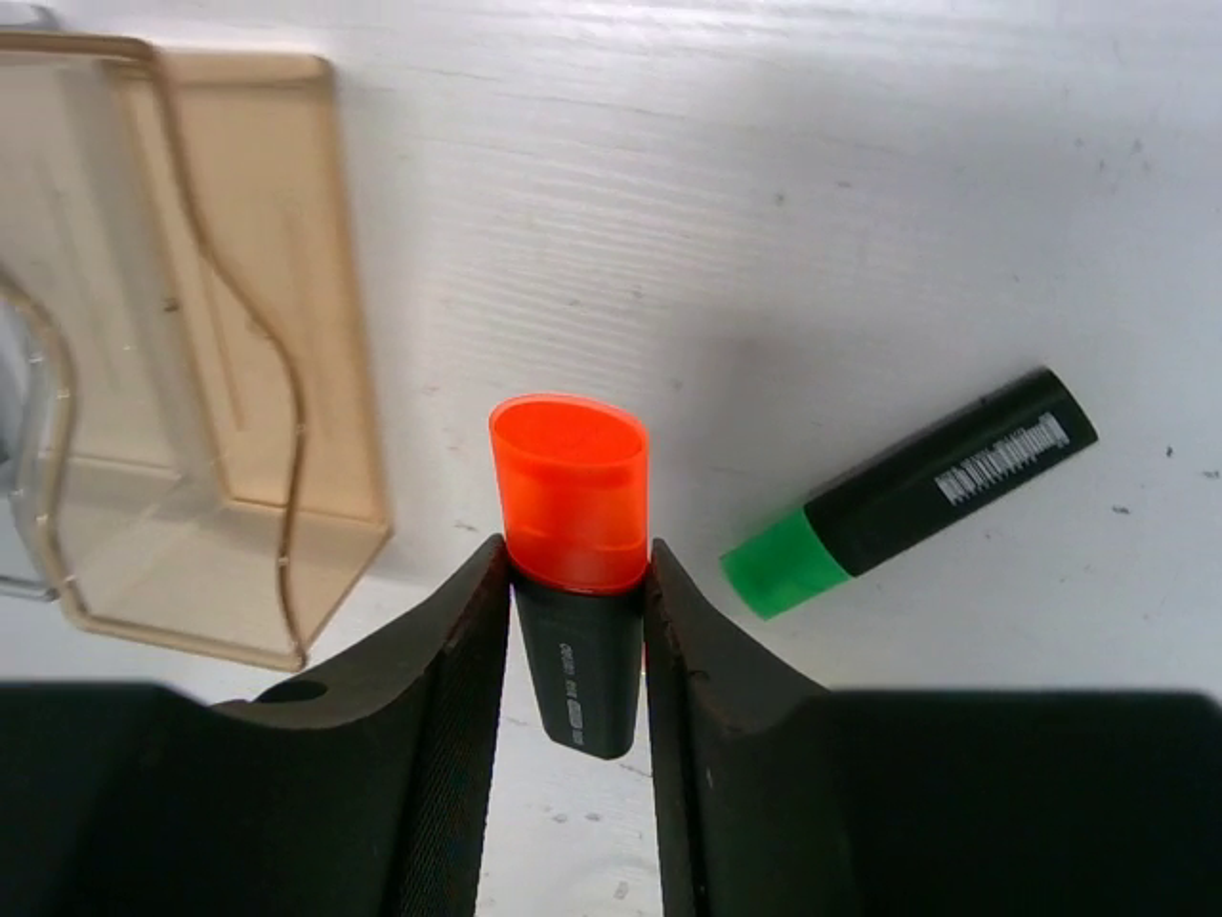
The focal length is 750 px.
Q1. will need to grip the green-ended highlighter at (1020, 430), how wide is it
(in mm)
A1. 26 mm

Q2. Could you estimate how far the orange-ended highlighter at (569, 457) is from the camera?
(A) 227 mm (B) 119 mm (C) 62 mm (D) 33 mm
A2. (B) 119 mm

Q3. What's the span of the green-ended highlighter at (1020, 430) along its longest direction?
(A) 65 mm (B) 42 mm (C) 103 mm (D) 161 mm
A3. (C) 103 mm

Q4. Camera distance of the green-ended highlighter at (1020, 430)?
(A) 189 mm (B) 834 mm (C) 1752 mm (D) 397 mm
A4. (A) 189 mm

